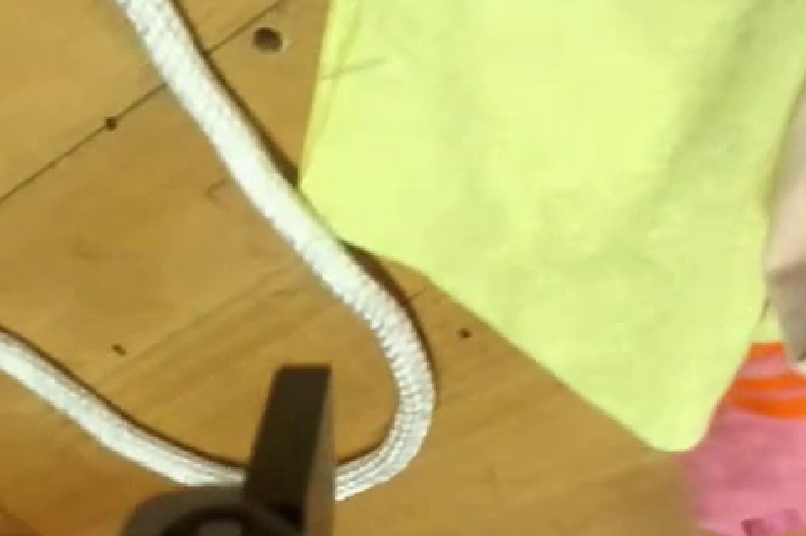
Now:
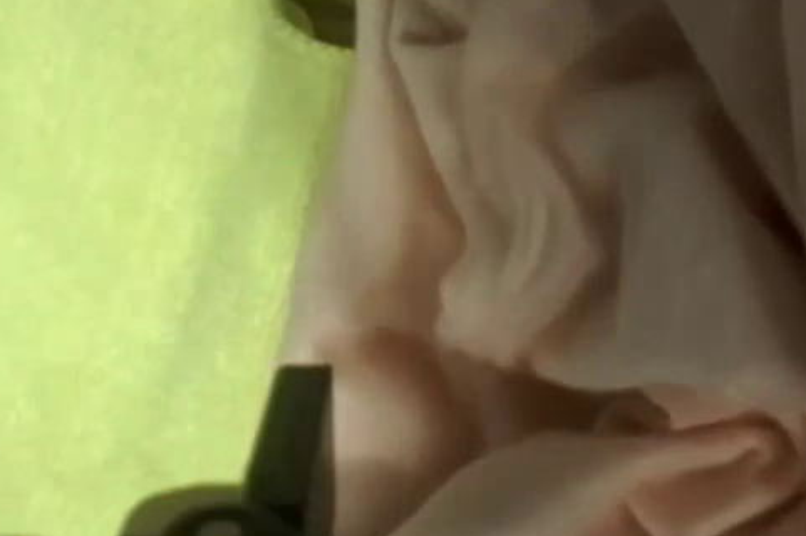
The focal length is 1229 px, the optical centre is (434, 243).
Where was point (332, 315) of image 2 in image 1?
out of view
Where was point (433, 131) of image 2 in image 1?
out of view
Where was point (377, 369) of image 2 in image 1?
out of view
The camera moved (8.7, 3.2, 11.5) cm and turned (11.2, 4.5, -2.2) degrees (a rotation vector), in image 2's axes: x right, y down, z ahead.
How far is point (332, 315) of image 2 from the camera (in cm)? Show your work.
Match in image 1: out of view, so can't triangulate
Depth ≈ 19.3 cm
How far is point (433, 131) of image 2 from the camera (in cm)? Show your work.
Match in image 1: out of view, so can't triangulate
Depth ≈ 18.0 cm
